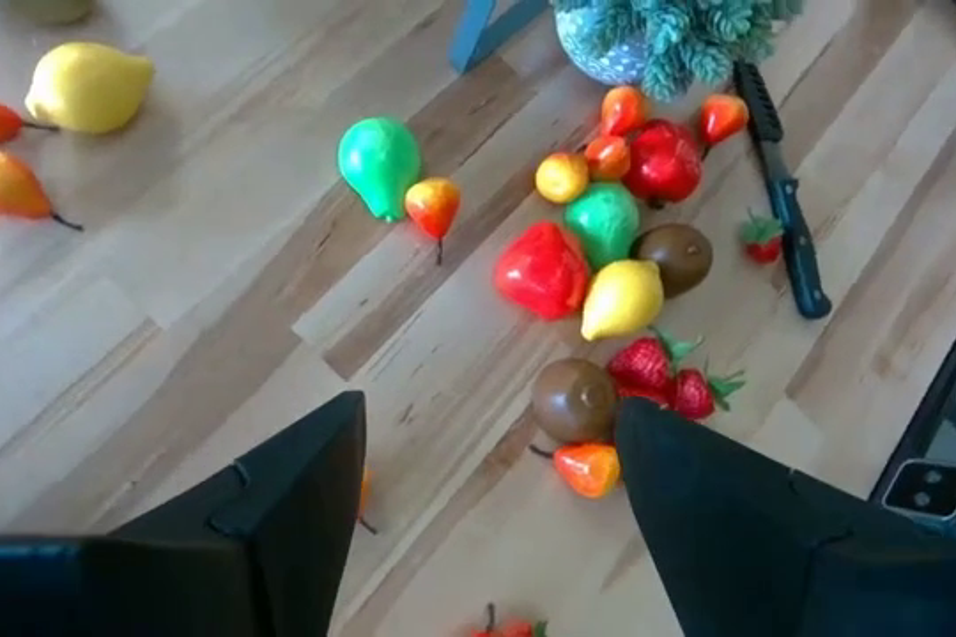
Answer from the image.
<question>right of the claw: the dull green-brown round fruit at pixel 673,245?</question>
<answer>Yes</answer>
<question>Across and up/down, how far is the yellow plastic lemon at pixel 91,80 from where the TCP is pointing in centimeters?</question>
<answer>Left 18.4 centimetres, up 7.3 centimetres</answer>
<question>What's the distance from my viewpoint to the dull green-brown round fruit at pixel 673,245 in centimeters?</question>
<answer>Around 36.3 centimetres</answer>
